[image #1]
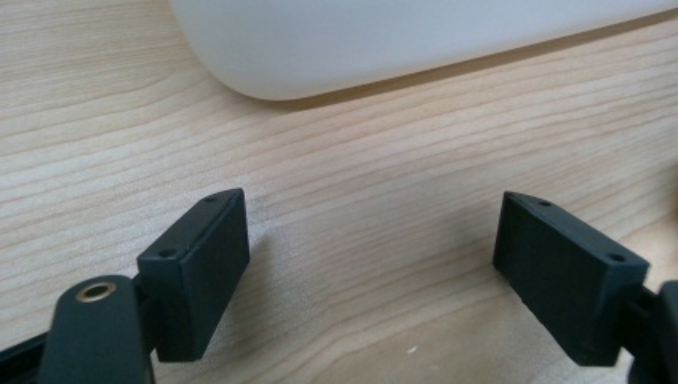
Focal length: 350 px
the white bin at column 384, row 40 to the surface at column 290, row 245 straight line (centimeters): 7.0
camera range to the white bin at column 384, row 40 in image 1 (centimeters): 10.9
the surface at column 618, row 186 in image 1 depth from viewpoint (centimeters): 11.7
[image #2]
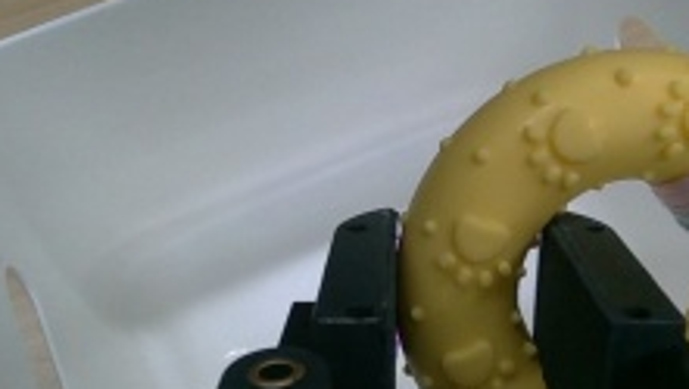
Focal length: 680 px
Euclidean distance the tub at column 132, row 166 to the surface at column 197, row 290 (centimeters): 7.2
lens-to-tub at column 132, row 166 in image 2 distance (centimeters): 28.7
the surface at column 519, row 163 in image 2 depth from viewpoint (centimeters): 9.0
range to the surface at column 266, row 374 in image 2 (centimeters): 7.3
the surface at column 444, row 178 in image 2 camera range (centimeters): 9.4
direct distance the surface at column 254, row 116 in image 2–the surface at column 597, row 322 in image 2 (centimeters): 24.1
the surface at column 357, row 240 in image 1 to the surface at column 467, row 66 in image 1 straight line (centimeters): 9.0
